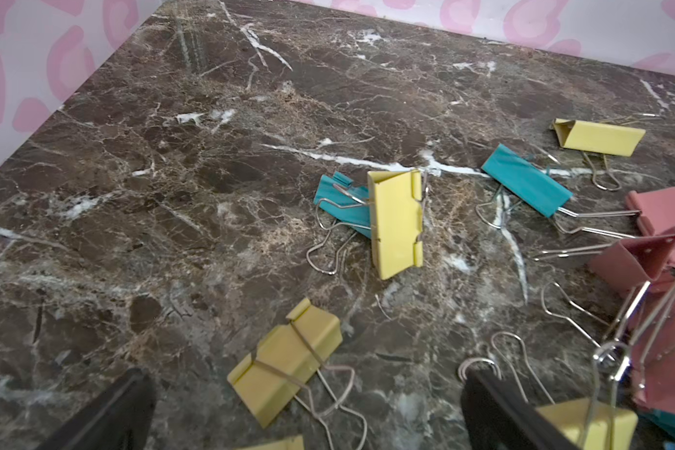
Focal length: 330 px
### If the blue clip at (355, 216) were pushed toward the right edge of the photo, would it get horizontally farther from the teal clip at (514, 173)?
no

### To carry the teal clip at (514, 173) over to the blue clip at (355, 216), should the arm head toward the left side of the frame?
yes

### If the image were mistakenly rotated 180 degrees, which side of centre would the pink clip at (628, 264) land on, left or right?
left

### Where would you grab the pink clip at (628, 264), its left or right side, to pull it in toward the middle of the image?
left

